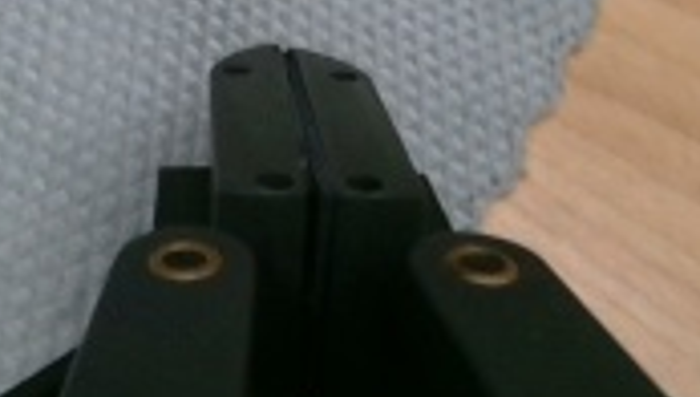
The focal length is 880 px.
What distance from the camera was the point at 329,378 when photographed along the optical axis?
3.23 inches

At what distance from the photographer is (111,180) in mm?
91

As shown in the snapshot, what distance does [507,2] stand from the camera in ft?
0.384

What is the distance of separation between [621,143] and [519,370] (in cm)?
7.2

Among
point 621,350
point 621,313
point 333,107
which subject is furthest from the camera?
point 621,313

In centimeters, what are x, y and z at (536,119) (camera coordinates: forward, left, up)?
(11.8, -2.3, 1.0)

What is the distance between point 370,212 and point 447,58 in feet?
0.118

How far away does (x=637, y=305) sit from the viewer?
0.394ft

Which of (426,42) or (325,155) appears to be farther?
(426,42)

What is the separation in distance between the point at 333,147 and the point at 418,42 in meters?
0.029

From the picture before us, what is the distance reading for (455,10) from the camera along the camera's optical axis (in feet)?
0.357

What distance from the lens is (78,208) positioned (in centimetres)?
9.0

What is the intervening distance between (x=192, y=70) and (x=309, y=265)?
0.030 meters

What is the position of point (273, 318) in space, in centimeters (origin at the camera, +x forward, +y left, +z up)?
(7.9, 0.7, -1.0)

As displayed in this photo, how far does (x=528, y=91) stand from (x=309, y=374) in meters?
0.051

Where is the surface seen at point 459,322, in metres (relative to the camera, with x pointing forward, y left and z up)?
(0.067, -0.007, -0.009)

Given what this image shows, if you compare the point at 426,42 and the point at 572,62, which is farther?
the point at 572,62

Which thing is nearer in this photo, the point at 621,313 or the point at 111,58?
the point at 111,58

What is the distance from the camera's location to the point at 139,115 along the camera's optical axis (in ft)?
0.309

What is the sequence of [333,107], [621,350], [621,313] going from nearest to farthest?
[621,350]
[333,107]
[621,313]

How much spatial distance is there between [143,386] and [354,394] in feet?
0.096

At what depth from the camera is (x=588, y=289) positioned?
0.119m

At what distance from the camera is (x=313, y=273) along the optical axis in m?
0.080
